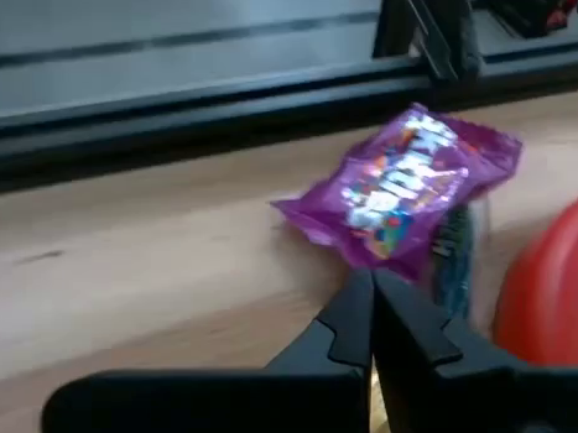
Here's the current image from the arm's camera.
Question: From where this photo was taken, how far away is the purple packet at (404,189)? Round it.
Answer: around 0.14 metres

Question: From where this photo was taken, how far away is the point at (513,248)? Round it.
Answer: around 0.14 metres

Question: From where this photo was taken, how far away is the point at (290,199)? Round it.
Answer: around 0.15 metres

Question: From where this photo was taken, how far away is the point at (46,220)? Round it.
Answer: around 0.16 metres

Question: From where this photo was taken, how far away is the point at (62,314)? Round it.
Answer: around 0.14 metres

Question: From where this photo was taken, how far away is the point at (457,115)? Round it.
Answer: around 0.18 metres

